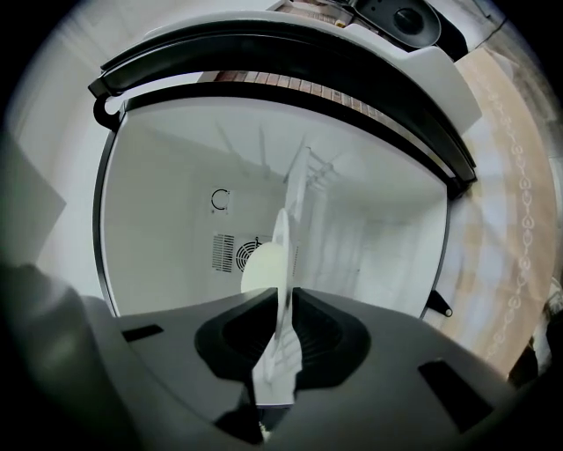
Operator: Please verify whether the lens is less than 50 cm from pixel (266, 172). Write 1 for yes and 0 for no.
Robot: 1
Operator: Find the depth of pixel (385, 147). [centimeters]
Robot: 9.5 cm
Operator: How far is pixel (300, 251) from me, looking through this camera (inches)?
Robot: 11.6 in
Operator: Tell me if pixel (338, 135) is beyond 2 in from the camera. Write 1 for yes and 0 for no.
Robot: 1
